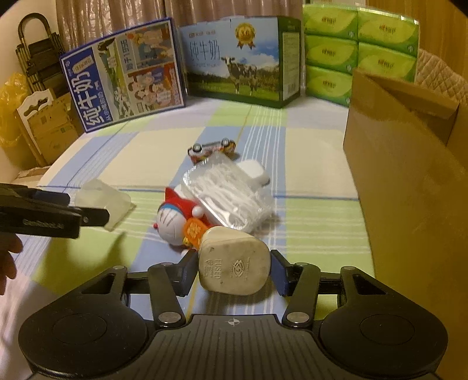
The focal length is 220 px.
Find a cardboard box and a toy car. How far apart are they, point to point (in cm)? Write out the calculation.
Cardboard box: at (247, 60), depth ~ 37.6 cm
Toy car: at (199, 152), depth ~ 28.2 cm
Gap across the image ~ 23.5 cm
Depth gap = 37.6 - 28.2 = 9.4 cm
Straight-line distance = sqrt(gap across the image**2 + depth gap**2) = sqrt(23.5**2 + 9.4**2) = 25.3 cm
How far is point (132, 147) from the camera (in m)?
0.366
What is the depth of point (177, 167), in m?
0.303
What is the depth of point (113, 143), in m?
0.389
